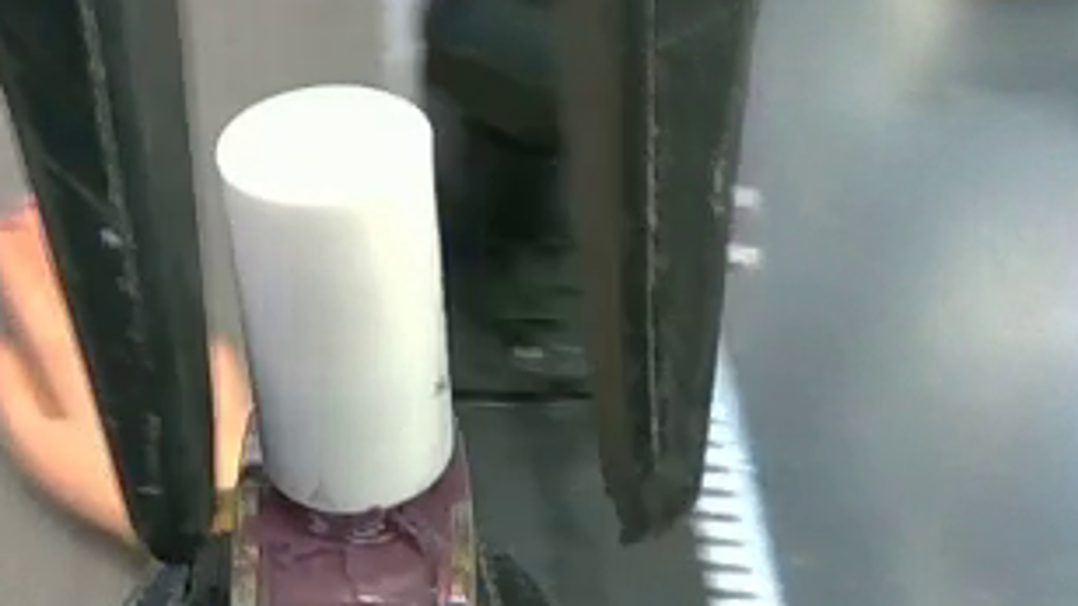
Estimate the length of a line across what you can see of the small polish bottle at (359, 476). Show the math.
Real size ~ 1.9 cm
Edges: (238, 480), (465, 473)
Size in the image = sqrt((465 - 238)**2 + (480 - 473)**2) = 227 px
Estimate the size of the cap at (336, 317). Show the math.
Real size ~ 3.2 cm
Edges: (320, 89), (351, 509)
Size in the image = sqrt((351 - 320)**2 + (509 - 89)**2) = 421 px
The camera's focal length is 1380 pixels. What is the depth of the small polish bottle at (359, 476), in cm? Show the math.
Distance from the camera = focal length * real size / size in the image = 1380 * 1.9 / 227 = 11.6 cm
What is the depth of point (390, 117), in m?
0.098
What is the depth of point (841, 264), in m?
0.610
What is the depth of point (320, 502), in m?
0.110
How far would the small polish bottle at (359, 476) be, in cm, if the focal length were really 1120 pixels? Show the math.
Distance from the camera = focal length * real size / size in the image = 1120 * 1.9 / 227 = 9.4 cm
